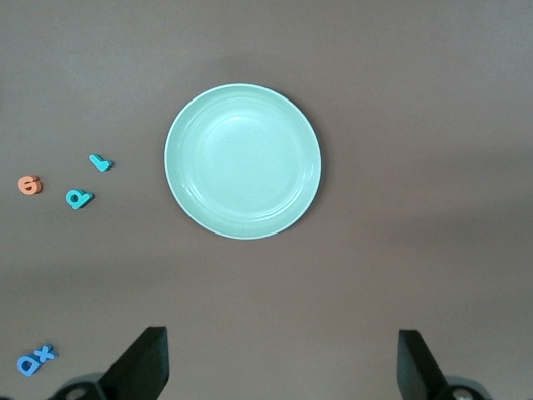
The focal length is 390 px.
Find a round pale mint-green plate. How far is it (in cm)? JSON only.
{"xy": [243, 155], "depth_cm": 51.6}
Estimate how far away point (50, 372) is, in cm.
60.9
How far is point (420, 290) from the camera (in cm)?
56.2
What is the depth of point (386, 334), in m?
0.581
